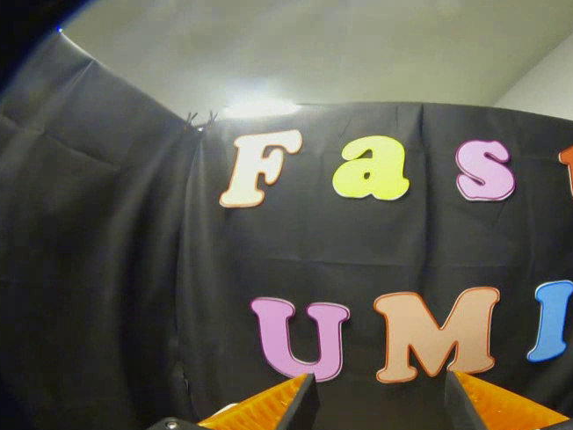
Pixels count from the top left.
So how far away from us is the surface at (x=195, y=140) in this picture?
112.6 centimeters
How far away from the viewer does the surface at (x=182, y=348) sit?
88.3 centimeters
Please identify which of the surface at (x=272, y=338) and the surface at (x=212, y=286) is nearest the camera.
The surface at (x=272, y=338)
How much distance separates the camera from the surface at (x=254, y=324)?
79.6 centimeters
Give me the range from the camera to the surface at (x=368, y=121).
83.6 centimeters
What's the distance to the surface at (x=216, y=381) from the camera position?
81.5 centimeters
